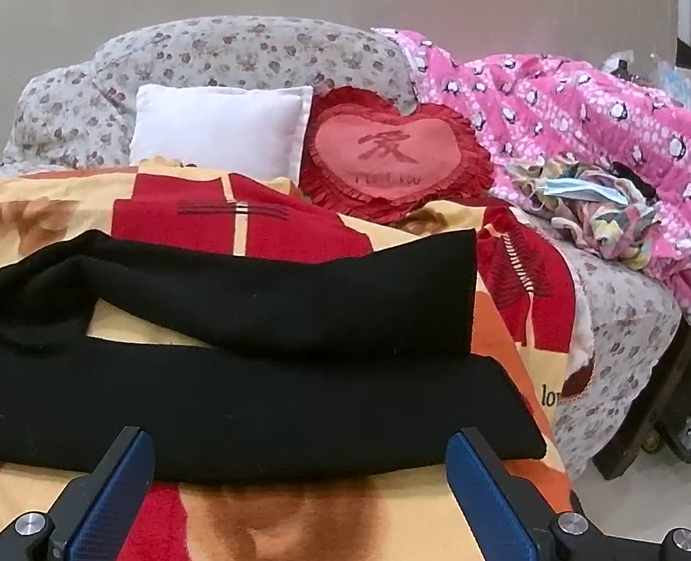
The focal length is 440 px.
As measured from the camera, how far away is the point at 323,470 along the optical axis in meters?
0.207

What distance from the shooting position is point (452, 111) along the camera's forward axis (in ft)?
3.317

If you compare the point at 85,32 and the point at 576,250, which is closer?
the point at 576,250

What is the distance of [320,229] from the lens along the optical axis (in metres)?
0.411

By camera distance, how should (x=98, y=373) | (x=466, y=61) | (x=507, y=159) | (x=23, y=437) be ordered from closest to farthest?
(x=23, y=437)
(x=98, y=373)
(x=507, y=159)
(x=466, y=61)

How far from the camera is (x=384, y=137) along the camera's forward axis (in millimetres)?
930

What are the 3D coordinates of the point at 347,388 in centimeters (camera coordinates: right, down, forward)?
(0.2, 6.7, 26.6)

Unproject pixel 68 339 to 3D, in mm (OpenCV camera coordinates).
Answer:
(-199, 40, 268)

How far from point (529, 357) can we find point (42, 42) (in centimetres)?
156.0

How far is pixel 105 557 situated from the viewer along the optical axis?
67mm

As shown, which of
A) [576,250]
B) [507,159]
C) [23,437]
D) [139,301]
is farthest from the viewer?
[507,159]

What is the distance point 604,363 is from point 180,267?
65.1 cm

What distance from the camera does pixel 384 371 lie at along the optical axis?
0.930 feet

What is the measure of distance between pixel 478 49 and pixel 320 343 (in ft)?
4.587

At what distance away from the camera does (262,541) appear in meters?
0.173

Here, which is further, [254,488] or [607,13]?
[607,13]

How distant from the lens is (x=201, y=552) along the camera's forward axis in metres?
0.161

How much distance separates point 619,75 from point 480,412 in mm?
1653

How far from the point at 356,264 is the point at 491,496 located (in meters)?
0.232

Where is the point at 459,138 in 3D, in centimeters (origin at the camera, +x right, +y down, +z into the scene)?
(26.9, -33.2, 96.2)

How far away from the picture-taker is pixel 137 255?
32.9 centimetres

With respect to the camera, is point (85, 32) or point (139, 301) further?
point (85, 32)

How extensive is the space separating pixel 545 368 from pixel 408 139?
1.991 feet
